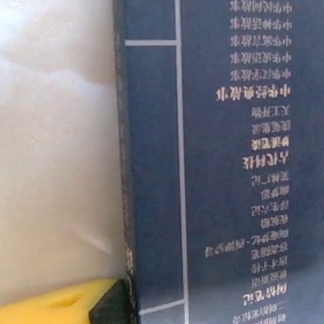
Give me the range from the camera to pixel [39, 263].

I'd estimate 9.2 centimeters.

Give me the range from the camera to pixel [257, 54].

I'd estimate 8.4 centimeters.

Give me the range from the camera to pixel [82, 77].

I'd estimate 8.6 centimeters.

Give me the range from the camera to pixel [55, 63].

I'd estimate 8.4 centimeters.

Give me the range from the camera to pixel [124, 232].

I'd estimate 9.5 centimeters.

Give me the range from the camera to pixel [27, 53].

I'd estimate 8.3 centimeters.

